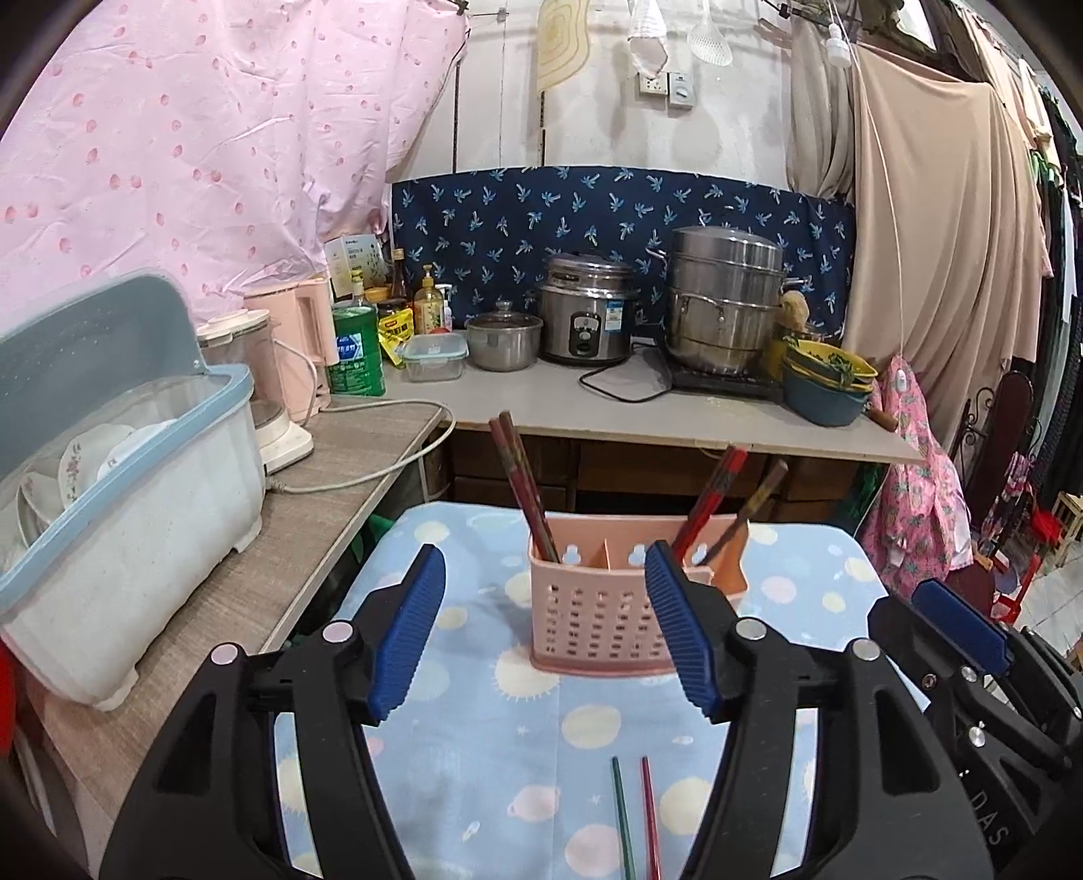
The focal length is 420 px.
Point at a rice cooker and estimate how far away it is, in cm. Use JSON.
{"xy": [588, 298], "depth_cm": 91.3}
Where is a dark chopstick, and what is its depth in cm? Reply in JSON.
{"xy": [750, 508], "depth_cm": 26.5}
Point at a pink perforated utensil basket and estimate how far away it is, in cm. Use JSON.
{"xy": [592, 615], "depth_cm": 30.7}
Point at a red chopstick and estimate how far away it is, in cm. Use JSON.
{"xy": [731, 462], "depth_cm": 30.7}
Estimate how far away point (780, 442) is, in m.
0.702
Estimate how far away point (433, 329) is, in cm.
107.1
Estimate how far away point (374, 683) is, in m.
0.064
